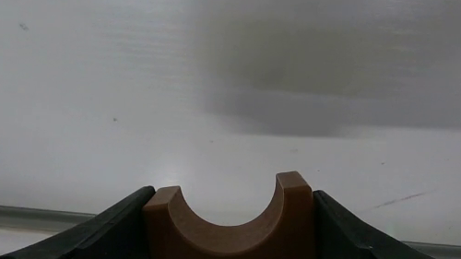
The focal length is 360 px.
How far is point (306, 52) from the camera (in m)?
0.145
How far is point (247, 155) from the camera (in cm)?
21.2
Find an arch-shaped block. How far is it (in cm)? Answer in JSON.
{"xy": [190, 249], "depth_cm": 12.5}
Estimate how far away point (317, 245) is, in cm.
12.9
